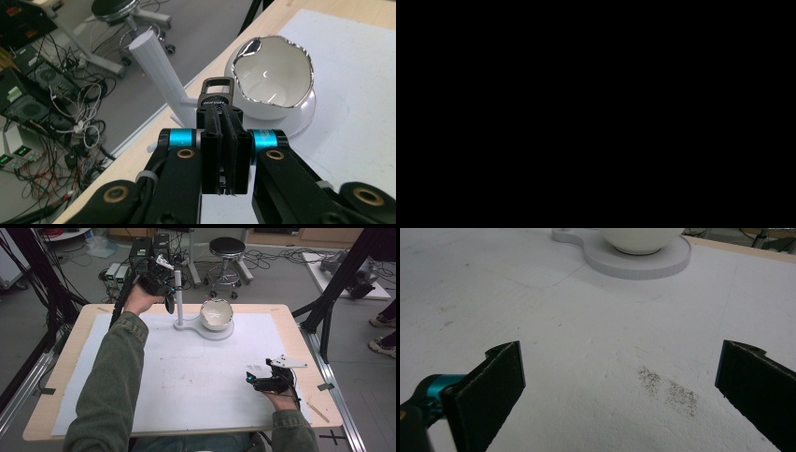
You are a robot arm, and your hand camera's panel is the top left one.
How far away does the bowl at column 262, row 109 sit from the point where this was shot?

11 inches

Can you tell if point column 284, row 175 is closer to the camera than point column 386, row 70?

Yes

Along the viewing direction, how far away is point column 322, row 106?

14 inches

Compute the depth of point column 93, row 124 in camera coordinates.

53 inches

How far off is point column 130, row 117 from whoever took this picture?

51 inches

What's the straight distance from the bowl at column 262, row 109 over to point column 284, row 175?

9 inches

